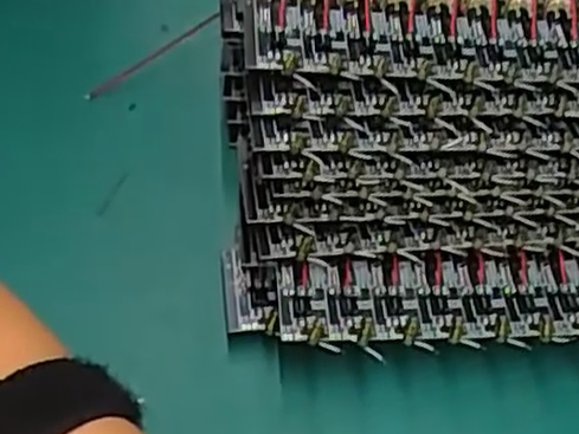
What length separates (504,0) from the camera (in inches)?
12.75

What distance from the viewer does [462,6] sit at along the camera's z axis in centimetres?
31.9

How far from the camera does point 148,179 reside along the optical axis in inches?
16.15

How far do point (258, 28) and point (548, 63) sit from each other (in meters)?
0.106

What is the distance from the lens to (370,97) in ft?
0.962

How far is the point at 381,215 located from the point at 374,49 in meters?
0.059

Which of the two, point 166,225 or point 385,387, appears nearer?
point 385,387

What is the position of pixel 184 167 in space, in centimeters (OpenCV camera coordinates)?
(-4.9, -2.3, 40.2)

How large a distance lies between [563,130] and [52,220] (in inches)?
10.29

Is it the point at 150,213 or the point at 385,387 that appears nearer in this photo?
the point at 385,387

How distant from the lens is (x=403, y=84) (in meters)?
0.295

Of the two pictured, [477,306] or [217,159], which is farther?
[217,159]

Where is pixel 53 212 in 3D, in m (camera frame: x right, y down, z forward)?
(-0.117, -0.002, 0.436)

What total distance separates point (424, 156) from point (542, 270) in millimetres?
62

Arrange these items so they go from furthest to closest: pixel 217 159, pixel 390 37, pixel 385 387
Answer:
pixel 217 159 > pixel 390 37 > pixel 385 387

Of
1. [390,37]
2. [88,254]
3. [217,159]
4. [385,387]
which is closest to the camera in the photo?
[385,387]

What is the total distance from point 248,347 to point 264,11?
0.384 feet

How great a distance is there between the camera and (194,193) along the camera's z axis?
0.412 metres

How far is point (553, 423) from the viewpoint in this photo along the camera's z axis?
271 mm

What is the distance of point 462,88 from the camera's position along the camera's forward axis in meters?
0.296

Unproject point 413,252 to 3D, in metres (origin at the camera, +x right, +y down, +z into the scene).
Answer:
(0.044, 0.012, 0.296)

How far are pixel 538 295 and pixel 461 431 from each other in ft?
0.195

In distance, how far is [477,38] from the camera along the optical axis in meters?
0.308
